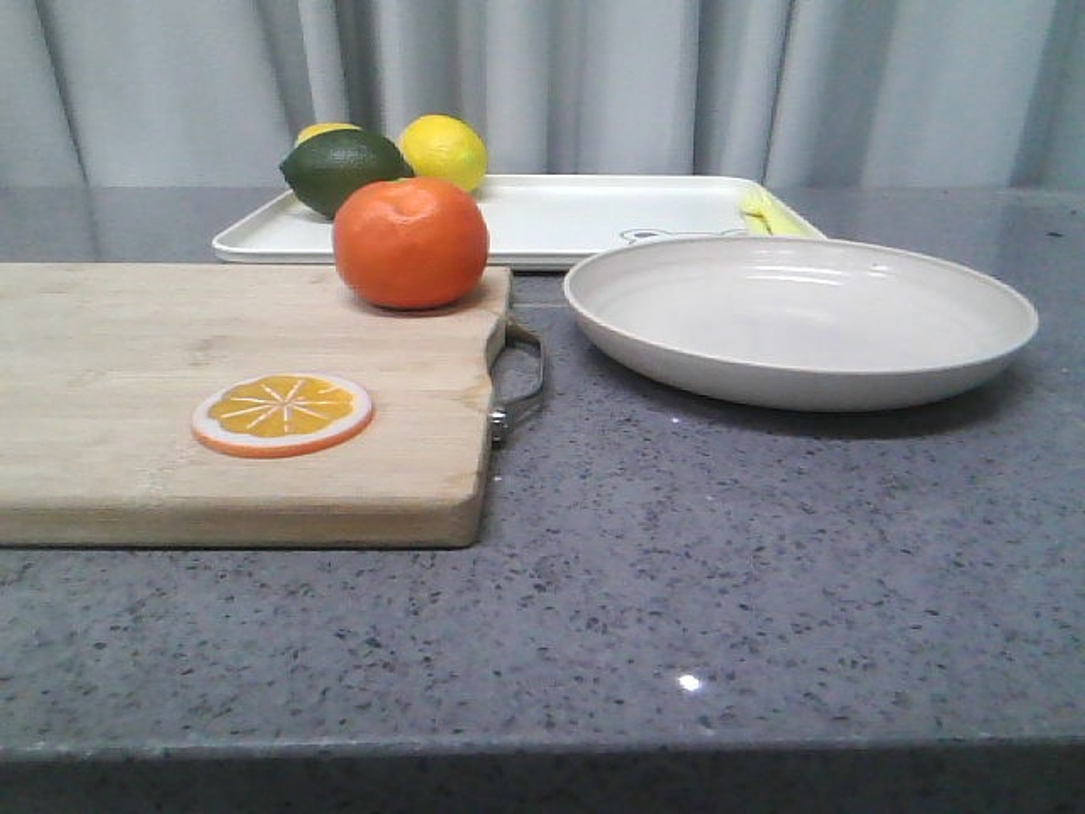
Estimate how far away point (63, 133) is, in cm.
73.3
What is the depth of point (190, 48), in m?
0.704
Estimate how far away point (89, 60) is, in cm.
73.7
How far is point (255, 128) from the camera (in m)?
0.734
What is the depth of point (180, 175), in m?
0.759
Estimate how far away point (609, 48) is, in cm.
73.9
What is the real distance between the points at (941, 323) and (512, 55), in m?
0.468
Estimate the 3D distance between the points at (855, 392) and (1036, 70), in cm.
63.1
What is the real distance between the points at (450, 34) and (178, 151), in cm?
27.5
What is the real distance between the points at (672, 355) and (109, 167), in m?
0.660
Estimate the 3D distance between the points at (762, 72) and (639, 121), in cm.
11.2
